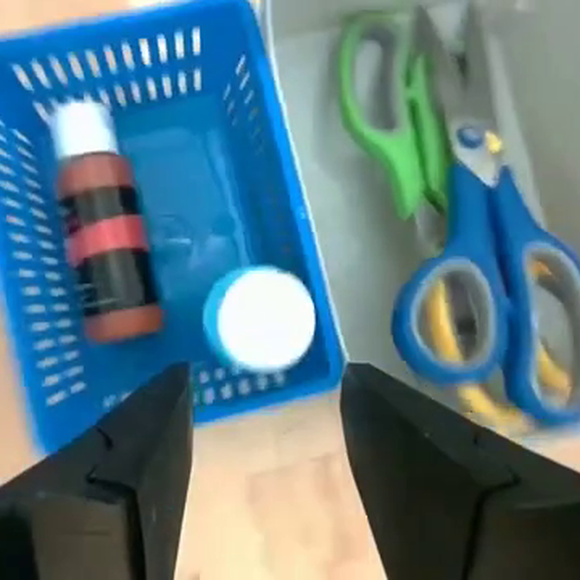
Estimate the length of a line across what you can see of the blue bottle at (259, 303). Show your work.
True size ≈ 2.9 cm
Edge pixels: (259, 266), (259, 372)
Size in pixels = 372 - 266 = 106 px
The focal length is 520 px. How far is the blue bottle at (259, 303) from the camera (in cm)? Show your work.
Depth = focal length · true size / size in pixels = 520 · 2.9 / 106 = 14.2 cm
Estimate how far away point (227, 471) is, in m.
0.24
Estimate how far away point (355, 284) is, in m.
0.24
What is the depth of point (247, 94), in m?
0.21
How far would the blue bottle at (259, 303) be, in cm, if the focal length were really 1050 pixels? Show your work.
Depth = focal length · true size / size in pixels = 1050 · 2.9 / 106 = 28.7 cm
